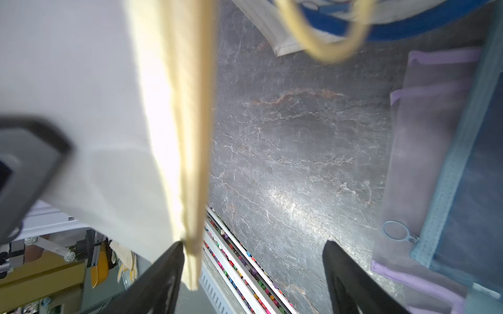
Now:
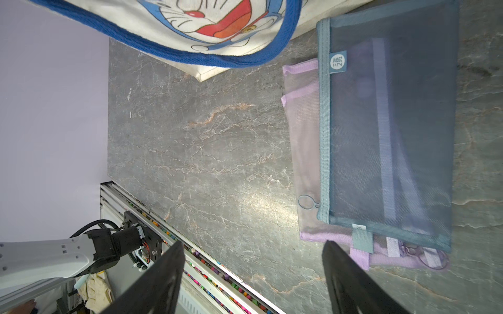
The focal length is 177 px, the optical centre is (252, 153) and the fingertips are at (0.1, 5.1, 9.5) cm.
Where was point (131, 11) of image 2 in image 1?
out of view
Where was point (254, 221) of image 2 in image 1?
[307, 228]
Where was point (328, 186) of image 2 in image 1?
[442, 221]
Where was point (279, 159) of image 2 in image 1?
[362, 167]
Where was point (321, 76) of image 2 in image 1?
[483, 72]
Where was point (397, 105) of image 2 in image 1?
out of view
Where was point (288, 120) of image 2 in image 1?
[392, 123]
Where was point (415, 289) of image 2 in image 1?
out of view
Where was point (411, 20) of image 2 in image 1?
out of view
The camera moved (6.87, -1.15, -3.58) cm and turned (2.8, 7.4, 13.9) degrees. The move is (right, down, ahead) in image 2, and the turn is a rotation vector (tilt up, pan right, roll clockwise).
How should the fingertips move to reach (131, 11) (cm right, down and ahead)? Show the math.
In image 1: out of view, so can't triangulate
Depth by eye ≈ 15.3 cm
Right of the camera ≈ -10.5 cm
Down from the camera ≈ -11.5 cm
Offset = (right, down, depth) - fingertips = (-10.5, -11.5, 15.3) - (0.1, 5.1, 9.5) = (-10.6, -16.6, 5.8) cm
Between the fingers? no
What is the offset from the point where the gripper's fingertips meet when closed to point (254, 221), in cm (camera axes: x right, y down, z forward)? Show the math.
In image 1: (307, 228)
Lens distortion: small
With the camera's turn undone = (307, 228) rotated by (-2.8, -7.4, -13.9) degrees = (301, 223)
Shift in x = 301 - 254 = 47 px
Pixels from centre = 301 - 252 = 49 px
Depth = (focal length * move right - pixels from centre * move ahead) / shift = (177 * 6.87 - 49 * (-3.58)) / 47 = (1215.99 - (-175.42)) / 47 = 1391.41 / 47 = 29.6 cm
Right of the camera ≈ 0.4 cm
Down from the camera ≈ 10.7 cm
Offset = (right, down, depth) - fingertips = (0.4, 10.7, 29.6) - (0.1, 5.1, 9.5) = (0.3, 5.6, 20.1) cm
Between the fingers? no
